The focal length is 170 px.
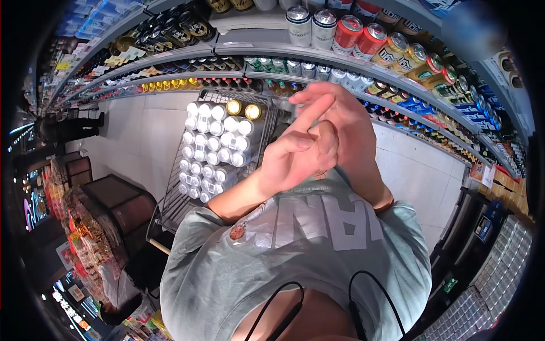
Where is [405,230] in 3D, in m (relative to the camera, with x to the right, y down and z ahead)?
(0.259, 0.105, 0.258)

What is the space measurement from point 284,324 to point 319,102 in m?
0.241

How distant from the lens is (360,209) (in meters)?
0.262

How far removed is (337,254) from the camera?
0.199 meters

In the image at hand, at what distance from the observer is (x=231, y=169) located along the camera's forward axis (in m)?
0.782

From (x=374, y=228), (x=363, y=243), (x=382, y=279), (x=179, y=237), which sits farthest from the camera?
(x=179, y=237)

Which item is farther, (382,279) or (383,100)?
(383,100)

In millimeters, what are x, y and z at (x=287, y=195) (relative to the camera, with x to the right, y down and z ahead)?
(25, 36, 335)

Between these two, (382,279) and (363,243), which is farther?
(363,243)

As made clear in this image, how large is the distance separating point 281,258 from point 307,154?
149 mm

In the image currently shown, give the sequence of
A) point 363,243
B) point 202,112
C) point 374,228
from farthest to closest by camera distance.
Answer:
point 202,112 > point 374,228 > point 363,243

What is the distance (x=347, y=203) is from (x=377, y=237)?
0.270ft

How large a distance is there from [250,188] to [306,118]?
147mm

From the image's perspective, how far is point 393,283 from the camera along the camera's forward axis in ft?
0.534

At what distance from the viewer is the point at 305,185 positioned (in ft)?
1.156

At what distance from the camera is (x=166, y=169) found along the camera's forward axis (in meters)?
1.813

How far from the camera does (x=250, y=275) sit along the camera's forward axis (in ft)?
0.609

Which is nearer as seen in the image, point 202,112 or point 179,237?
point 179,237

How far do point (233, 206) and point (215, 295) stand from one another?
180 millimetres

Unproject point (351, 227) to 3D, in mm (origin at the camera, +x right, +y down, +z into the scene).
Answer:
(116, 76, 234)

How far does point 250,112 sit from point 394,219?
0.598 meters

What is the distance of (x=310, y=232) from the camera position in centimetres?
23.2

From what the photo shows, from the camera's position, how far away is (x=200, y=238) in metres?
0.276
